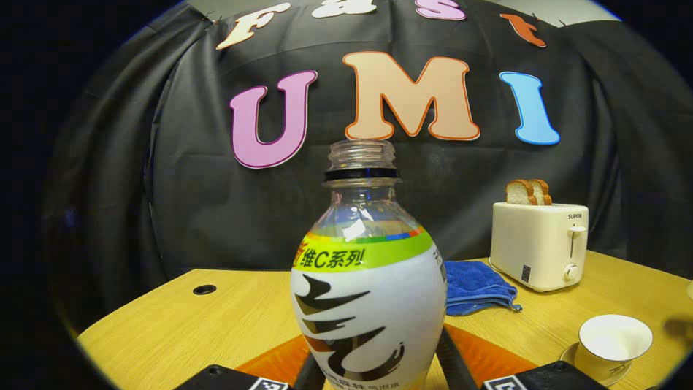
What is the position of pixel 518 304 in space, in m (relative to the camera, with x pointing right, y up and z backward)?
(0.264, -0.189, -0.254)

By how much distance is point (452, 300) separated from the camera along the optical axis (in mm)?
284

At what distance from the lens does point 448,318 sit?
26.1 centimetres

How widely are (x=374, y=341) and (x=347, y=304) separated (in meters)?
0.02

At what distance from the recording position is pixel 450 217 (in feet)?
1.91

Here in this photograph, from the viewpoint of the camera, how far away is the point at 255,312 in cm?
32.5

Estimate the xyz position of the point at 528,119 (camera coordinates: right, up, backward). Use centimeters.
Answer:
(53.3, 29.5, -52.6)

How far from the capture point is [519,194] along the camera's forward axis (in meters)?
0.38

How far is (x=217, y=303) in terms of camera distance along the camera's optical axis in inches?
13.95

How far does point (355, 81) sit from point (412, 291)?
0.65 meters

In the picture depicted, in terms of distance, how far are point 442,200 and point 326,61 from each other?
1.894ft

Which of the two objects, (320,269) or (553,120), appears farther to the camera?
(553,120)

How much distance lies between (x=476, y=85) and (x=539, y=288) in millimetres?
636

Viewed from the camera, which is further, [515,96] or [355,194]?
[515,96]

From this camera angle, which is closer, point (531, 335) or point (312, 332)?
point (312, 332)

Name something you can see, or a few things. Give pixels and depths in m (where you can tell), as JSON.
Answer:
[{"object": "uncovered teacup", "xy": [613, 343]}, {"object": "toaster", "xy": [539, 245], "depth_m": 0.281}, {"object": "water bottle", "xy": [368, 301]}, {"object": "folded blue cloth", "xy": [477, 285], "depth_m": 0.307}, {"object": "wooden table", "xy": [210, 323], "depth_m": 0.275}]

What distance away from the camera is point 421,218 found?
23.43 inches

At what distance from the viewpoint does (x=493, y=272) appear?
1.186ft
